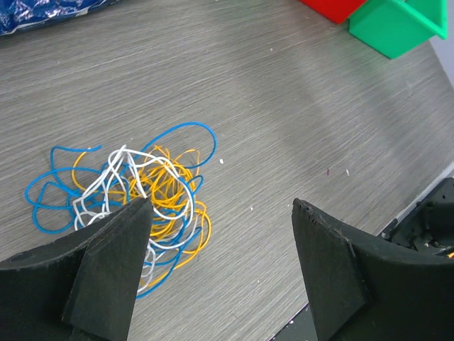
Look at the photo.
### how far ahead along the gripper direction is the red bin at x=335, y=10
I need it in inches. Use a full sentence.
The remaining forward travel before the fingers are even with the red bin at x=335, y=10 is 14.0in.

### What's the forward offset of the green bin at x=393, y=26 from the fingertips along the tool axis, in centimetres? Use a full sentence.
To be level with the green bin at x=393, y=26, the gripper must still advance 33.9cm.

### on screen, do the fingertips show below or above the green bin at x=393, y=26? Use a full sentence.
The fingertips appear below the green bin at x=393, y=26 in the image.

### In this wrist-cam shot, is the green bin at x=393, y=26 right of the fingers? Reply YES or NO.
YES.

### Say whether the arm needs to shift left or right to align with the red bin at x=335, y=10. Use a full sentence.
Relative to the end effector, the red bin at x=335, y=10 falls on the right.

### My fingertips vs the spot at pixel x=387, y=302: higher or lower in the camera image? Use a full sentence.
In the camera image, the fingertips appear higher than the spot at pixel x=387, y=302.

